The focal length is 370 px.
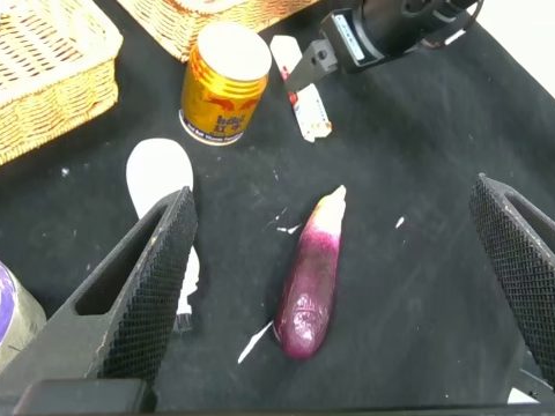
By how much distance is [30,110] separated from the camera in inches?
10.52

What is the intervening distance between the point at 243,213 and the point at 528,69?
651 mm

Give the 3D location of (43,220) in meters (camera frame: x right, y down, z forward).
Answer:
(-0.167, 0.009, 0.278)

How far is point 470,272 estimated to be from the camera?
15.73 inches

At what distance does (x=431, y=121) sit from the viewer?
1.588 feet

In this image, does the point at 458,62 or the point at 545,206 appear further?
the point at 458,62

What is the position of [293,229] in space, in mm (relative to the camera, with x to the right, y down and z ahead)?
(15, 19, 342)

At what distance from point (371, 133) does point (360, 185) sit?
0.08 metres

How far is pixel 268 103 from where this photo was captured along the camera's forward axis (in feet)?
1.29

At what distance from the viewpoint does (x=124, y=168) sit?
31.3 cm

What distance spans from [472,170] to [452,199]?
2.75 inches

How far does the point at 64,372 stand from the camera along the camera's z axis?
0.210 feet

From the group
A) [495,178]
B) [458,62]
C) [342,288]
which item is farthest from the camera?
[458,62]

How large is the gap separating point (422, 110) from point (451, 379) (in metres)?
0.33

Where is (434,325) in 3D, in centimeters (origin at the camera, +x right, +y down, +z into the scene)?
(15.3, 11.4, 35.4)

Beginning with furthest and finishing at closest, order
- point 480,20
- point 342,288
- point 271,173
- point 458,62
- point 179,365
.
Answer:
point 480,20 → point 458,62 → point 271,173 → point 342,288 → point 179,365

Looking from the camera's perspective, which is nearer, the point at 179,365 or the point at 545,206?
the point at 179,365

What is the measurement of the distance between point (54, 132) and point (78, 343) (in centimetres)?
28.2

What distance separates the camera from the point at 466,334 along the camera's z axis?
0.36 m

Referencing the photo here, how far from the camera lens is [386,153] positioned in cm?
42.8

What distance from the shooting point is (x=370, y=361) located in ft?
1.03

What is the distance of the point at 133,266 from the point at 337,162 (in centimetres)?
32.7

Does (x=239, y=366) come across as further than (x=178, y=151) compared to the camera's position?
No
